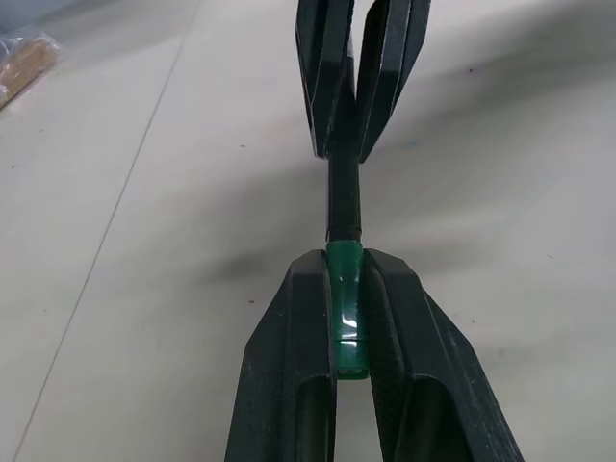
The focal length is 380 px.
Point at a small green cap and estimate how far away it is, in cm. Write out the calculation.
Position in the image: (346, 311)
Edges: (343, 240), (349, 379)
Size in pixels = √((349 - 343)² + (379 - 240)²) = 139 px
True size ≈ 3.3 cm
Depth = focal length × true size / size in pixels = 380 × 3.3 / 139 = 9.0 cm
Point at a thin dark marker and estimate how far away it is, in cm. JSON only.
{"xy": [344, 197], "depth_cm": 10.4}
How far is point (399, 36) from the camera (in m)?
0.10
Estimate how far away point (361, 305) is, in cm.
8.8
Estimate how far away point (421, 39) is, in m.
0.10
